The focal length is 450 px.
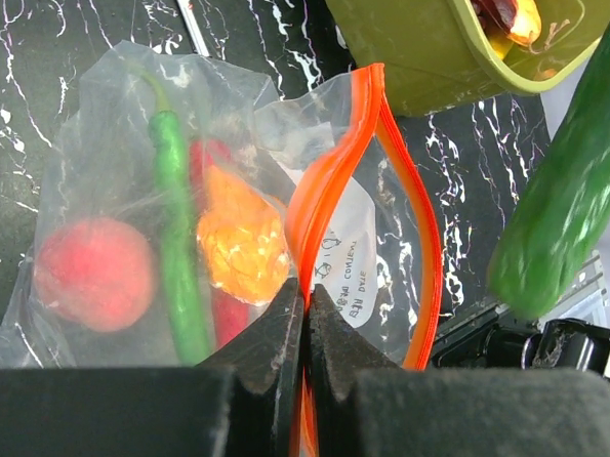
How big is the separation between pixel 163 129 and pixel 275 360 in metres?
0.297

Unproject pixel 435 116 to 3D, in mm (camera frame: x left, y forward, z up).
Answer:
(-156, 530, 134)

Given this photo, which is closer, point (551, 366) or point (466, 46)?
point (466, 46)

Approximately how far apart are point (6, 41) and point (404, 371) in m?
0.382

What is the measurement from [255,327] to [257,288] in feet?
0.610

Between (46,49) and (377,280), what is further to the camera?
(377,280)

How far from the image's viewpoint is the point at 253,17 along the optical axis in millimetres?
414

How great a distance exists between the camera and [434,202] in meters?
0.520

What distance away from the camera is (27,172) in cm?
31.6

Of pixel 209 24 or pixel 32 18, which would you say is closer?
pixel 32 18

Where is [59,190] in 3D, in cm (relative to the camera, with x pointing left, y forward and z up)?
(17.9, 32.5, 2.8)

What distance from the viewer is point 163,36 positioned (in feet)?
1.214

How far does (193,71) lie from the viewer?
373 millimetres

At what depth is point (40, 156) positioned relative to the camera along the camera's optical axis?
1.050 feet

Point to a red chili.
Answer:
(229, 314)

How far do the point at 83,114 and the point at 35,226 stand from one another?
3.55 inches

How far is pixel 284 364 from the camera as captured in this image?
0.080 m

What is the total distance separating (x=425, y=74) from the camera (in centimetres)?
38.2

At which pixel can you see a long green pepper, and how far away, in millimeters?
[172,240], 303 millimeters

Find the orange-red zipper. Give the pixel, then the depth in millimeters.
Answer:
[336, 178], 136 millimeters
